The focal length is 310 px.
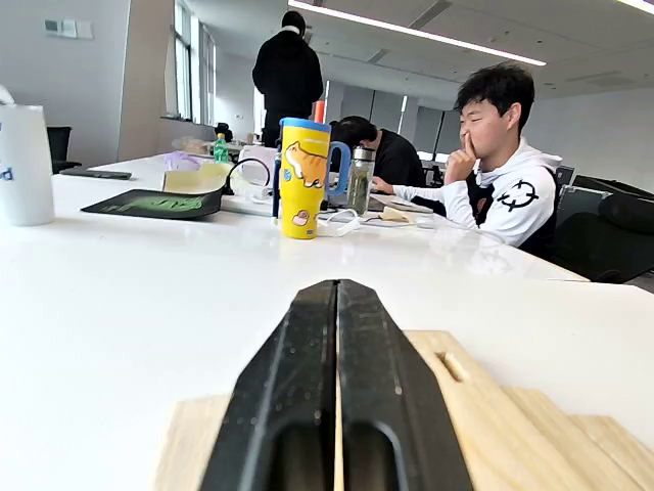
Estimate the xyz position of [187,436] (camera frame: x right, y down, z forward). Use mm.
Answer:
(-72, 83, 153)

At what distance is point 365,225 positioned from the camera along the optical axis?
78.9cm

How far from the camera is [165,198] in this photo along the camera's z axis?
0.723 meters

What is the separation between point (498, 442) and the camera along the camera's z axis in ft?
0.576

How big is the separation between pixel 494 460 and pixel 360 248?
1.454 feet

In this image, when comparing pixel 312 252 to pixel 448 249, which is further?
pixel 448 249

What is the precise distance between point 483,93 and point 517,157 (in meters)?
0.220

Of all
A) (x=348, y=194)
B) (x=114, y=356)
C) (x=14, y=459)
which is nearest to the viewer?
(x=14, y=459)

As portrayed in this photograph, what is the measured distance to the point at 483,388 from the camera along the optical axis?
21.8 centimetres

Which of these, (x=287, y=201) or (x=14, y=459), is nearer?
(x=14, y=459)

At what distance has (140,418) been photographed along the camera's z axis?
0.183 metres

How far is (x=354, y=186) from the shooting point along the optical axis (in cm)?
86.3

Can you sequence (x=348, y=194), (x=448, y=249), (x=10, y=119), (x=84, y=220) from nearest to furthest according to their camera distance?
(x=10, y=119) → (x=84, y=220) → (x=448, y=249) → (x=348, y=194)

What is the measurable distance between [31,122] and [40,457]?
0.481 meters

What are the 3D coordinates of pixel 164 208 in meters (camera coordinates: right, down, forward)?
(-0.351, -0.124, 0.641)

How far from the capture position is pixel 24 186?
17.03 inches

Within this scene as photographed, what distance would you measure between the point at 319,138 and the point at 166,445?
492 mm

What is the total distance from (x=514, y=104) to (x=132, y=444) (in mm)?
1165

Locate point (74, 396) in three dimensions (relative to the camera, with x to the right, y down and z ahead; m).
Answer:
(-0.160, 0.079, 0.190)

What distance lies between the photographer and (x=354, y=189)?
866mm

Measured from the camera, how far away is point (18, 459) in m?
0.149

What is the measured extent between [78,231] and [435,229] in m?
0.789
